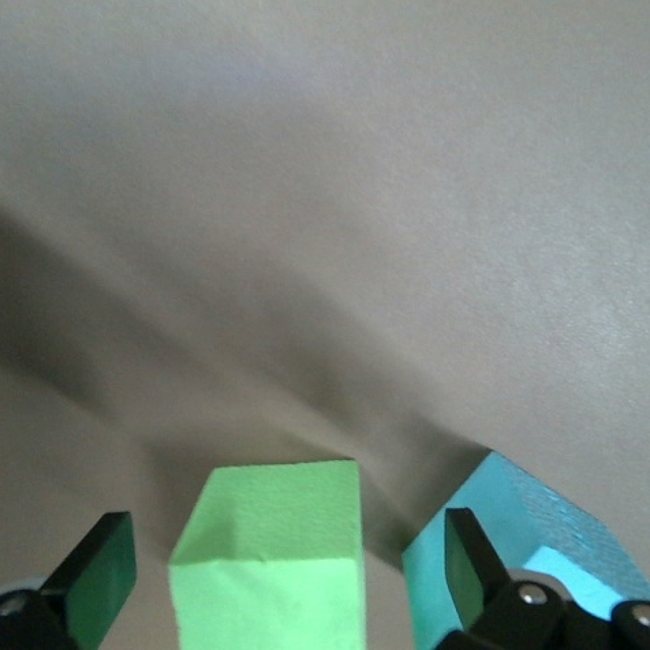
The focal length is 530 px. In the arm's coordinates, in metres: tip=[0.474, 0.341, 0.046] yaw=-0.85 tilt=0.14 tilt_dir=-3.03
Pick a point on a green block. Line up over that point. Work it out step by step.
Green block: at (273, 546)
Where the gripper would land: (307, 442)
Gap right in the picture ≈ -0.006 m
Gap up in the picture ≈ -0.012 m
Picture right, in the arm's axes = (cos(yaw), sin(yaw)) = (cos(-0.85), sin(-0.85)) = (0.660, -0.751)
Picture up, in the arm's axes = (-sin(yaw), cos(yaw)) = (0.751, 0.660)
Move = gap right * picture right + gap up * picture up = -0.006 * (0.660, -0.751) + (-0.012) * (0.751, 0.660) = (-0.013, -0.003) m
New position = tip + move = (0.474, 0.341) + (-0.013, -0.003) = (0.461, 0.338) m
Distance to move = sqrt((-0.013)^2 + (-0.003)^2) = 0.013 m
Lined up to begin with (within 0.02 m)? 0.013 < 0.02, so yes
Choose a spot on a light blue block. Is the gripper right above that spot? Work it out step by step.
Light blue block: at (541, 541)
Where the gripper would land: (307, 442)
Gap right in the picture ≈ 0.076 m
Gap up in the picture ≈ -0.004 m
Picture right, in the arm's axes = (cos(yaw), sin(yaw)) = (cos(-0.85), sin(-0.85)) = (0.660, -0.751)
Picture up, in the arm's axes = (-sin(yaw), cos(yaw)) = (0.751, 0.660)
Move = gap right * picture right + gap up * picture up = 0.076 * (0.660, -0.751) + (-0.004) * (0.751, 0.660) = (0.047, -0.060) m
New position = tip + move = (0.474, 0.341) + (0.047, -0.060) = (0.521, 0.281) m
Distance to move = sqrt(0.047^2 + (-0.060)^2) = 0.076 m
Lined up (within 0.02 m)? 0.076 >= 0.02, so no
